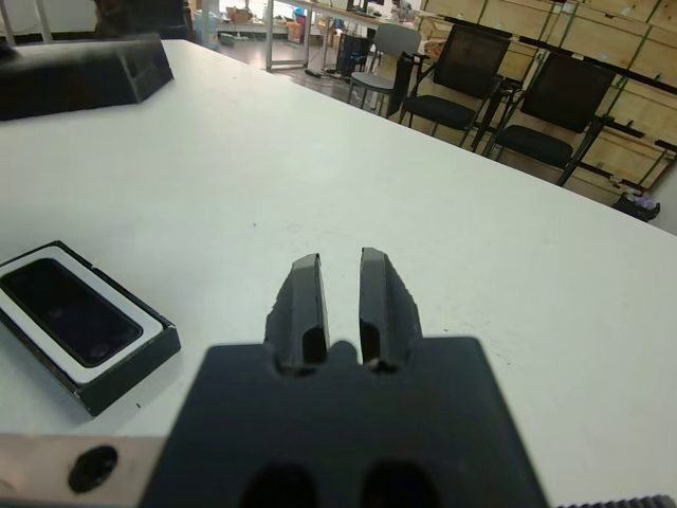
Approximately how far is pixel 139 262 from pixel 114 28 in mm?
2136

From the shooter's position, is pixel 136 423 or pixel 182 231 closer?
pixel 136 423

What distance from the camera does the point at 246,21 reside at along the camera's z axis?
3.254 metres

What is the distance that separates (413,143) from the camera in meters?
0.512

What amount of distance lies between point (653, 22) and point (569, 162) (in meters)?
0.871

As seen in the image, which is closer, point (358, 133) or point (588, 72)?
point (358, 133)

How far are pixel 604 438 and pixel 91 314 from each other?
29.4 centimetres

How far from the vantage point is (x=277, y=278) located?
23.1 cm

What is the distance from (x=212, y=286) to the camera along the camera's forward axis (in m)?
0.212

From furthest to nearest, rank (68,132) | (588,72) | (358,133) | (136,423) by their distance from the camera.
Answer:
1. (588,72)
2. (358,133)
3. (68,132)
4. (136,423)

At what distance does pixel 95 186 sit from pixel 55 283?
0.145 m

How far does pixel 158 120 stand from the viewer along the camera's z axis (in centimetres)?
40.3

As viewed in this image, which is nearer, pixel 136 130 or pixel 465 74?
pixel 136 130

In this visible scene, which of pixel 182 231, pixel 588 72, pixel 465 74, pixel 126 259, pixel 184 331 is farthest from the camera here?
pixel 465 74

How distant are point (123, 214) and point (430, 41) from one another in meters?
2.870

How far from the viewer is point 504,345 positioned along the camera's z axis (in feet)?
0.733

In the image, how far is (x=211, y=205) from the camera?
0.927 ft

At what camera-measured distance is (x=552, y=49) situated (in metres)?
2.021

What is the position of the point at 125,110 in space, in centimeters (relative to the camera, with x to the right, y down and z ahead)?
(-29.4, -21.1, 40.7)

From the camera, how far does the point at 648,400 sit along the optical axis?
0.213 meters

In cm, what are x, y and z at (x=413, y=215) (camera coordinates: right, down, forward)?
(6.9, -6.1, 33.9)

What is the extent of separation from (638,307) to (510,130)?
2193 millimetres

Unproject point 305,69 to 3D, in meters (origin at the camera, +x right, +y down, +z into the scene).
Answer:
(-0.499, -2.267, 3.516)
